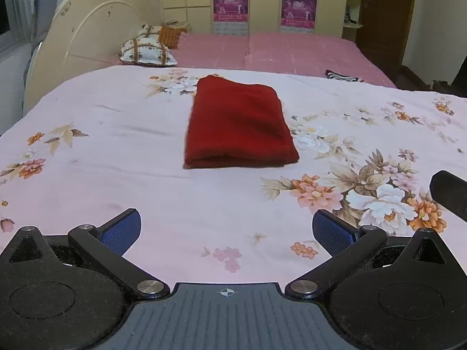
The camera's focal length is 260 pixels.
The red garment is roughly 8 inches across.
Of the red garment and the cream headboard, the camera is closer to the red garment.
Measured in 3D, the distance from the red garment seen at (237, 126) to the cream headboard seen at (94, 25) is 58 inches.
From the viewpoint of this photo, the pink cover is 66 inches away.
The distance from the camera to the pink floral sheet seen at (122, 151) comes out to 21 inches.
